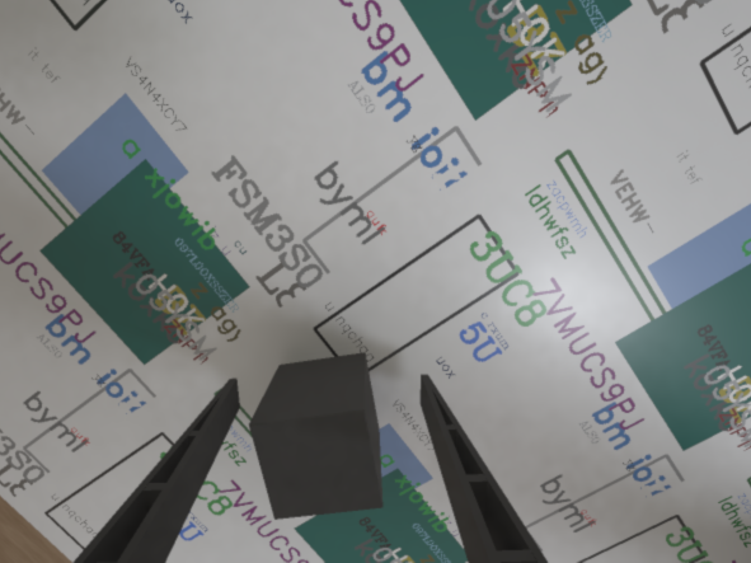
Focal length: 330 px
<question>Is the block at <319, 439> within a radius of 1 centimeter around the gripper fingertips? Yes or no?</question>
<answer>no</answer>
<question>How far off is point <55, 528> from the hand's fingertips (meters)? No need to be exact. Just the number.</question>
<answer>0.17</answer>
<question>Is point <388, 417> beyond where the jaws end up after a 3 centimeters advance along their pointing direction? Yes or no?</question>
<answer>no</answer>
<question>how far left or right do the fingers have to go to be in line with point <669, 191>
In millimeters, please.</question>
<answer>130 right</answer>
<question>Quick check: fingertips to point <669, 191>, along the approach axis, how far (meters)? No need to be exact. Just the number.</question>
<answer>0.01</answer>
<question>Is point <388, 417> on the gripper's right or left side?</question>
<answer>right</answer>
